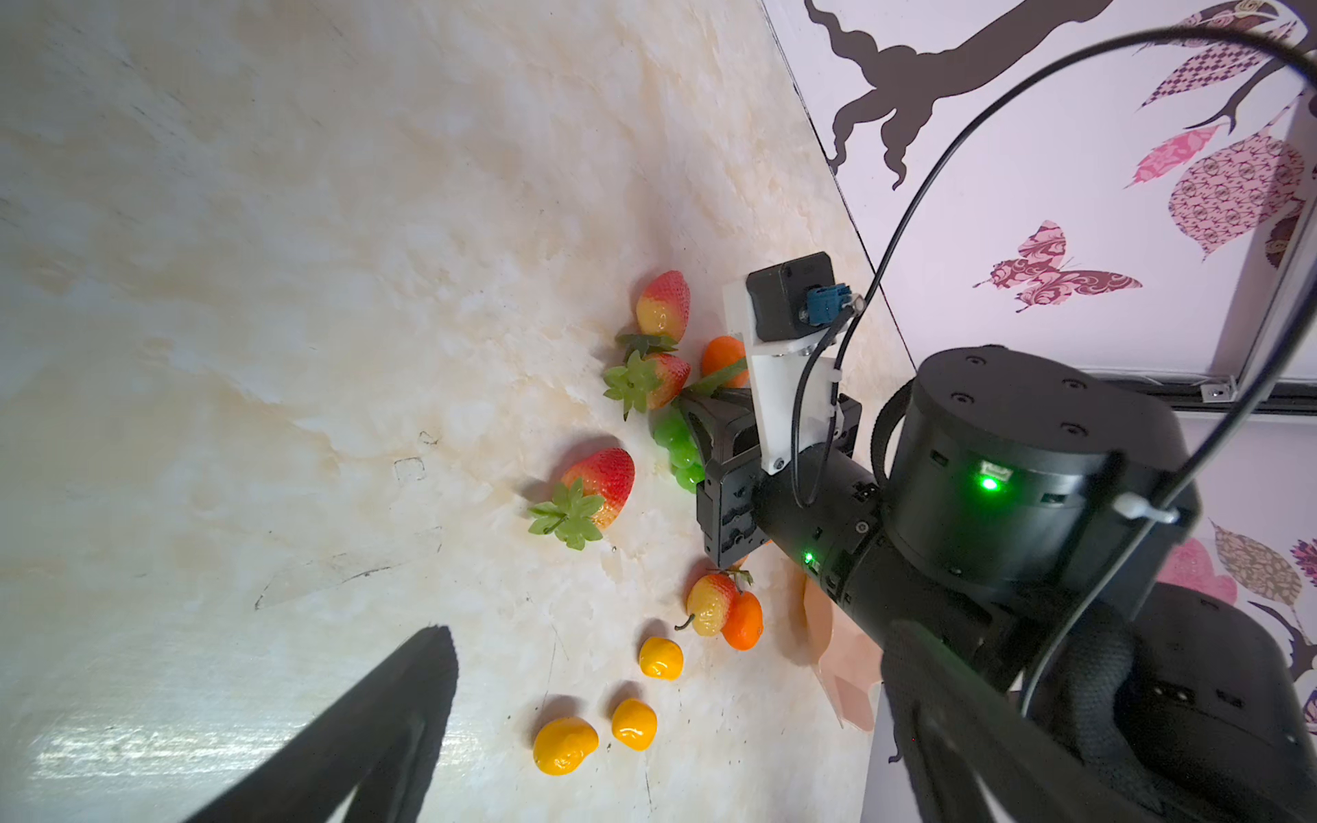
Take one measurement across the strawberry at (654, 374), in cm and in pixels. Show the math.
True size: about 4.4 cm
Edges: (620, 400), (678, 357)
Apparent size = sqrt((678 - 620)^2 + (400 - 357)^2) = 72 px
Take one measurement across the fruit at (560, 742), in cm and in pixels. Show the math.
True size: about 2.7 cm
Edges: (544, 726), (580, 763)
Apparent size = sqrt((580 - 544)^2 + (763 - 726)^2) = 52 px
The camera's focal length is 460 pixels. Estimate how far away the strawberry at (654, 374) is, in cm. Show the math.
Distance from the camera = focal length * true size / apparent size = 460 * 4.4 / 72 = 28.1 cm
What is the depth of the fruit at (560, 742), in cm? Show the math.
Distance from the camera = focal length * true size / apparent size = 460 * 2.7 / 52 = 23.9 cm
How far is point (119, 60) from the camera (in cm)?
14.6
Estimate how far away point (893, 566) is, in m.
0.182
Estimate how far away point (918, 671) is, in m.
0.081
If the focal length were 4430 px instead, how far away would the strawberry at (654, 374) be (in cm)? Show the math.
Distance from the camera = focal length * true size / apparent size = 4430 * 4.4 / 72 = 270.7 cm
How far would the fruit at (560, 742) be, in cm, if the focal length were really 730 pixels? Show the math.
Distance from the camera = focal length * true size / apparent size = 730 * 2.7 / 52 = 37.9 cm
